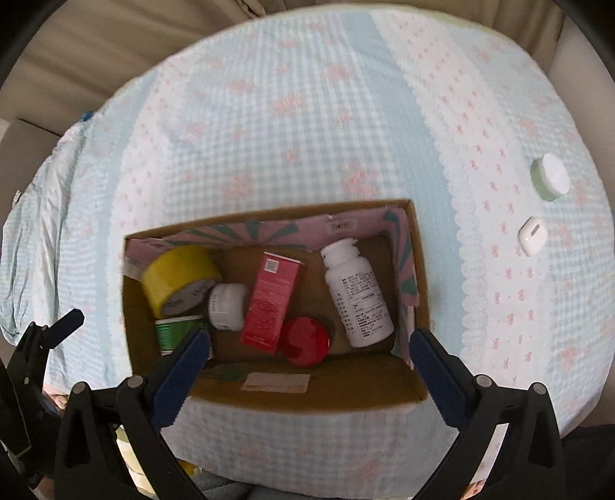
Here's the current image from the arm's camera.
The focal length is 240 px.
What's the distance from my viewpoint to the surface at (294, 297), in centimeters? Around 26.5 centimeters
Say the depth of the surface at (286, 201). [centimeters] Around 28.1 centimeters
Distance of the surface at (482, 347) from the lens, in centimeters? Around 22.1 centimeters
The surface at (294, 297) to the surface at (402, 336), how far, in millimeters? Around 125 millimeters
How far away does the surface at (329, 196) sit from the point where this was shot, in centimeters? Around 27.3 centimeters
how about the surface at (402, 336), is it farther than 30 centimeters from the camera No
